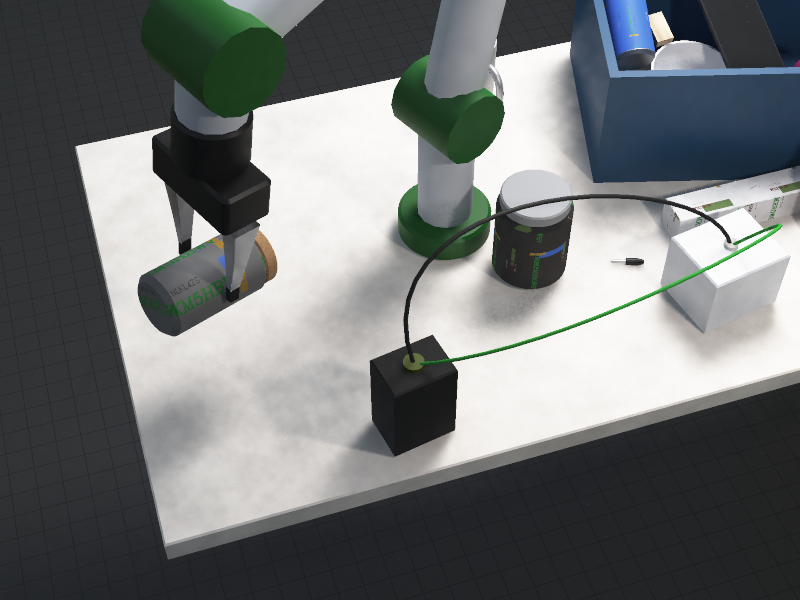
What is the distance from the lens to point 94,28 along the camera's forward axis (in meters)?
2.993

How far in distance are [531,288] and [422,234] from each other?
0.143 metres

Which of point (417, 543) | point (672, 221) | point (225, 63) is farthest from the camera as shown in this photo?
point (417, 543)

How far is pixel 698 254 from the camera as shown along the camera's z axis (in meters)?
1.383

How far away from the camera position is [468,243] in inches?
57.99

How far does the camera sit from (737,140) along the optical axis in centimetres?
152.6

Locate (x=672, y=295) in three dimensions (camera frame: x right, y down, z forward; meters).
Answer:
(0.317, -0.005, 1.446)

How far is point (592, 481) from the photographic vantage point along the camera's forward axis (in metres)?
2.159

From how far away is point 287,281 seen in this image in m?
1.469

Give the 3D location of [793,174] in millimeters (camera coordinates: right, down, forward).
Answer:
(483, -154, 1526)

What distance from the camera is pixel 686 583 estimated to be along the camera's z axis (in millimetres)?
2032

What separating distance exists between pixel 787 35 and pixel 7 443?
146.9cm

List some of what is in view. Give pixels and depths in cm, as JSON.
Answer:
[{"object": "jar", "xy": [533, 230], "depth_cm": 138.0}]

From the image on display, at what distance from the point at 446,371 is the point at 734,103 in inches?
20.55

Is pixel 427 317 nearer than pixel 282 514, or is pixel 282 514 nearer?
pixel 282 514

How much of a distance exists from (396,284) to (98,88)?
1.613 meters

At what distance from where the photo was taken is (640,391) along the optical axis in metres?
1.362

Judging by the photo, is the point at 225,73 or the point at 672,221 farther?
the point at 672,221
